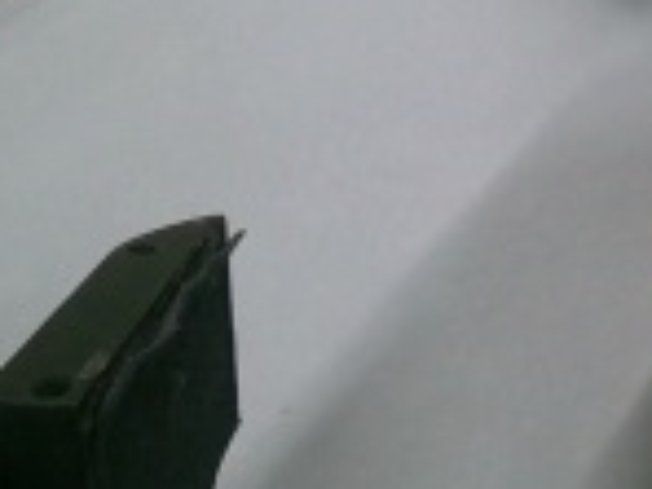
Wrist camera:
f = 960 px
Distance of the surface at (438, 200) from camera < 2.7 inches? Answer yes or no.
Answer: No
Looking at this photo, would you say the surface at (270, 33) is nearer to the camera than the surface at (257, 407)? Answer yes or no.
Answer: No
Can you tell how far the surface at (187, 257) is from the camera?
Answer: The photo places the surface at (187, 257) at a depth of 3.6 inches.
